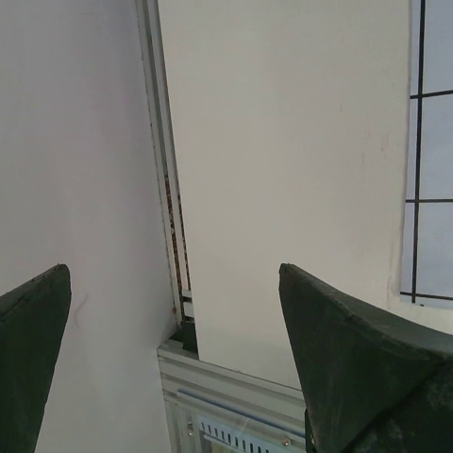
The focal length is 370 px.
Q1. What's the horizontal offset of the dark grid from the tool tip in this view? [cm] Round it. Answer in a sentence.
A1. The left/right gap between the gripper fingers and the dark grid measures 19 cm right.

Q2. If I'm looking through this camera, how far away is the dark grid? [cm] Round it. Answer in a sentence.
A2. From the viewpoint of this photo, the dark grid is 28 cm away.

